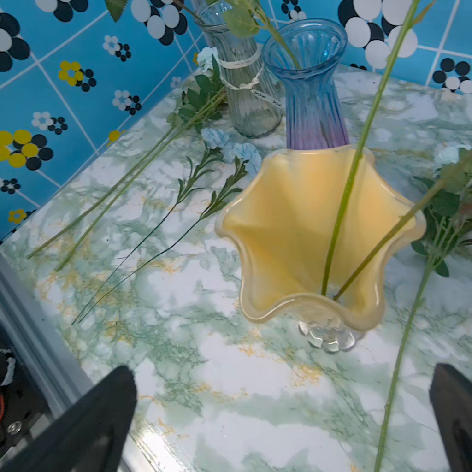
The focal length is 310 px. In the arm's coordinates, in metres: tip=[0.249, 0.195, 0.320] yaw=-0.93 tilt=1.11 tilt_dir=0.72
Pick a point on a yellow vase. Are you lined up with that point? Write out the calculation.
Yellow vase: pixel (277, 222)
Spot straight below the gripper: (320, 432)
Error right in the image ≈ -0.018 m
Error up in the image ≈ 0.138 m
Image right, in the arm's axes = (cos(yaw), sin(yaw)) = (cos(-0.93), sin(-0.93)) = (0.598, -0.802)
Image up, in the arm's axes = (-sin(yaw), cos(yaw)) = (0.802, 0.598)
Move = error right × image right + error up × image up = -0.018 × (0.598, -0.802) + 0.138 × (0.802, 0.598) = (0.100, 0.097) m
Goal = tip + move = (0.249, 0.195) + (0.100, 0.097) = (0.349, 0.292) m
Distance to move = √(0.100² + 0.097²) = 0.139 m
Lined up (within 0.02 m)? 0.139 ≥ 0.02, so no
